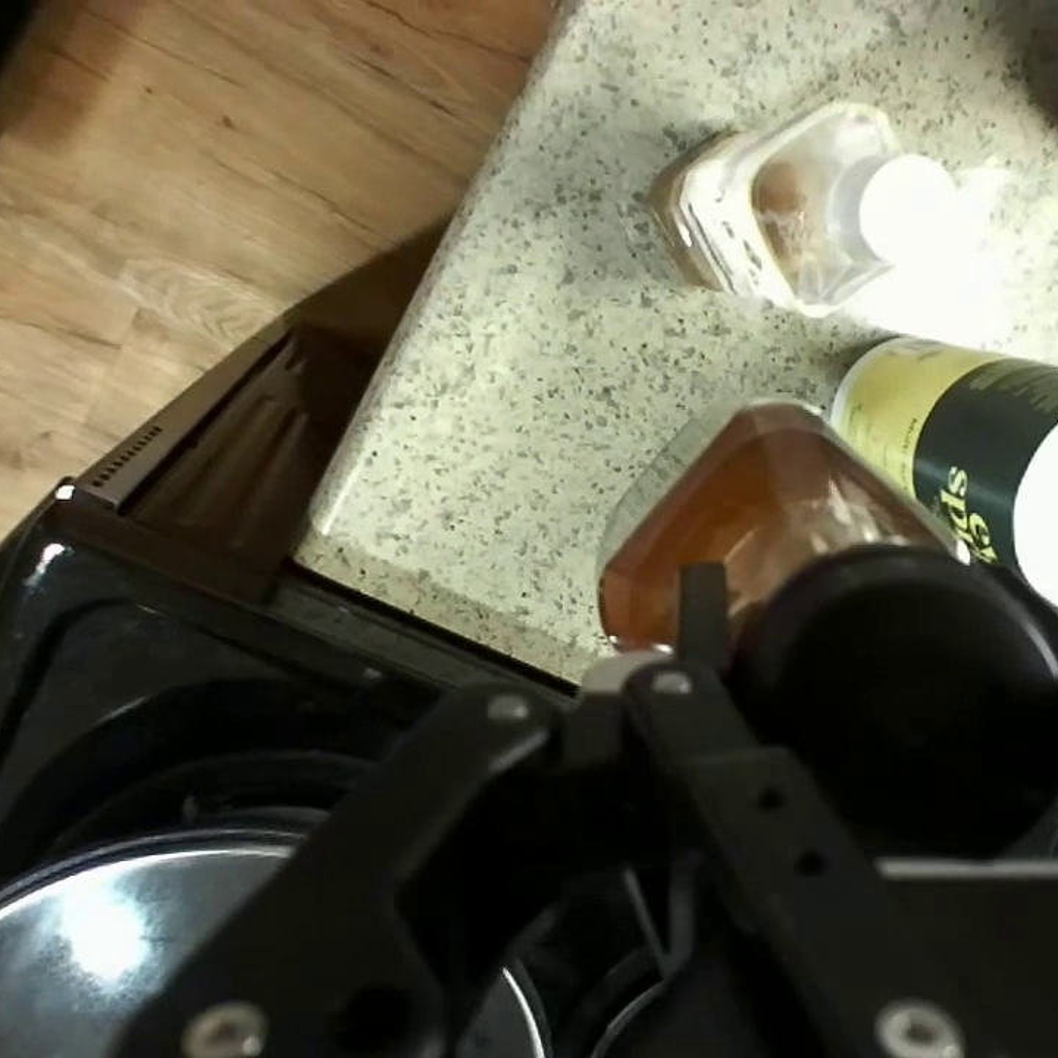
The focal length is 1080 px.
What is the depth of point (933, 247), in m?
0.306
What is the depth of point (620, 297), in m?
0.505
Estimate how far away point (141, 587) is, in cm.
43.9
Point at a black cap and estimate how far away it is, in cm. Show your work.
Pixel: (895, 689)
Endpoints: (798, 575), (1036, 813)
Apparent span = sqrt((1036 - 798)^2 + (813 - 575)^2) = 337 px
Physical span ≈ 4.3 cm
Depth = focal length * physical span / apparent span = 1080 * 4.3 / 337 = 13.8 cm
